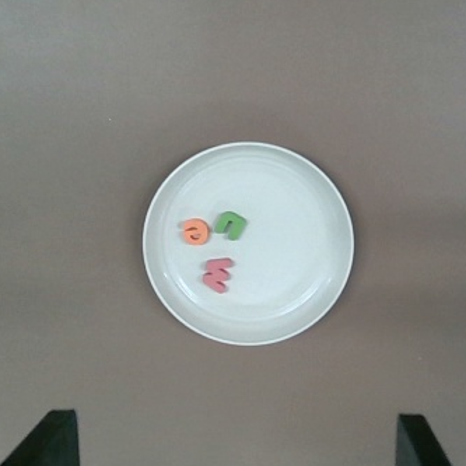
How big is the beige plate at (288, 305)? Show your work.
True size ≈ 19.9 cm
Edge pixels: (143, 243), (354, 243)
Size in the image = 354 - 143 = 211 px
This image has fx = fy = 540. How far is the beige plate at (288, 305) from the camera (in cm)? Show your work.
Depth = focal length * true size / size in the image = 540 * 19.9 / 211 = 50.9 cm
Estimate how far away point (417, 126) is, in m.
0.510
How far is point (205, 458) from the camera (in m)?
0.589
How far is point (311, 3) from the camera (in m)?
0.484
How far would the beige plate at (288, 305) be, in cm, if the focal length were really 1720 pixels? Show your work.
Depth = focal length * true size / size in the image = 1720 * 19.9 / 211 = 162.2 cm
